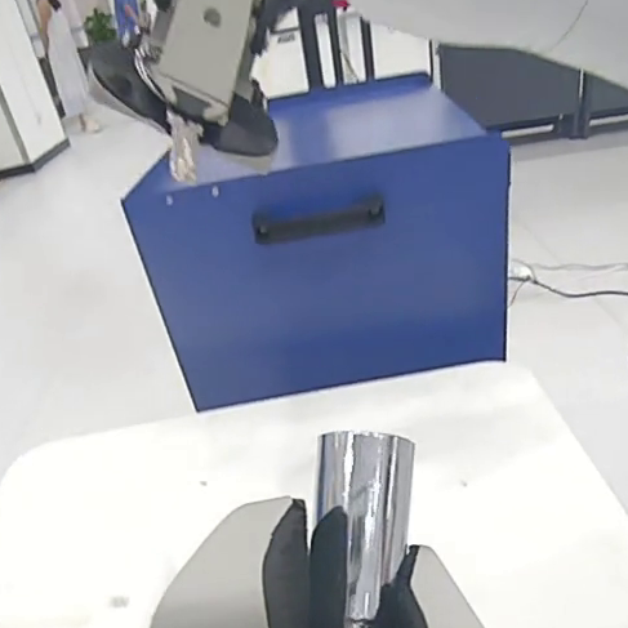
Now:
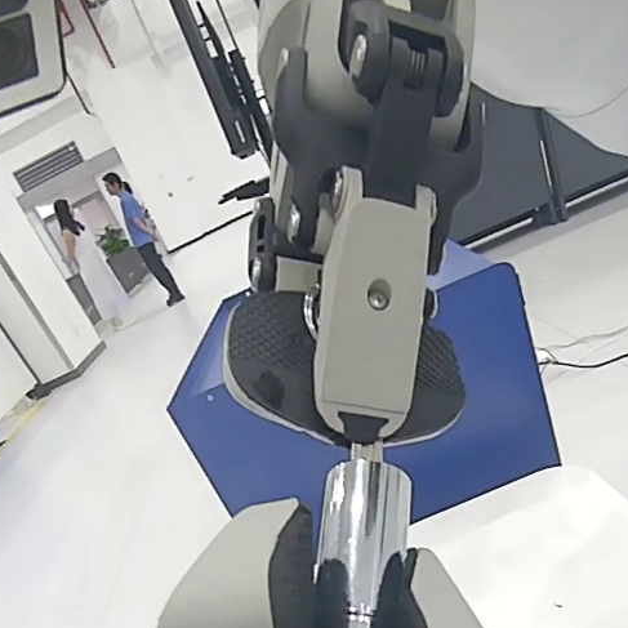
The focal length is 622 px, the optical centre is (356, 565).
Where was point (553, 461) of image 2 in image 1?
[496, 355]
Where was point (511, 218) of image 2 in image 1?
[533, 119]
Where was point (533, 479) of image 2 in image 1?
[471, 368]
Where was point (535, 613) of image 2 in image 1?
[441, 484]
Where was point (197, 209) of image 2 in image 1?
hidden
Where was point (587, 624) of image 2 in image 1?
[484, 503]
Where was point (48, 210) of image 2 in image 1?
out of view
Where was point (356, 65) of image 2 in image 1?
moved
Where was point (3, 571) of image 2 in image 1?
out of view
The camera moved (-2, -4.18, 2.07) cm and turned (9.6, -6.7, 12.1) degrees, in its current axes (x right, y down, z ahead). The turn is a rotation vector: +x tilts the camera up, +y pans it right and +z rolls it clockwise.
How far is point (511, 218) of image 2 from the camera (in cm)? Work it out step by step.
Same point in image 1: (533, 119)
Lens distortion: too large to triangulate
Depth by eye ≈ 385.4 cm
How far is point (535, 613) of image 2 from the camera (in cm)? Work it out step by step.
Same point in image 1: (441, 484)
Lens distortion: small
Corrected for the turn = (441, 484) rotated by (-9.6, 6.7, -12.1) degrees = (507, 563)
Disparity in y = 563 - 613 = -50 px
Pixels from centre = 563 - 565 = -2 px
Depth = (focal length × move down - pixels from centre × move ahead) / disparity = (622 × (-4.18) - (-2) × 2.07) / (-50) = (-2599.96 - (-4.14)) / (-50) = -2595.82 / (-50) = 51.9 cm
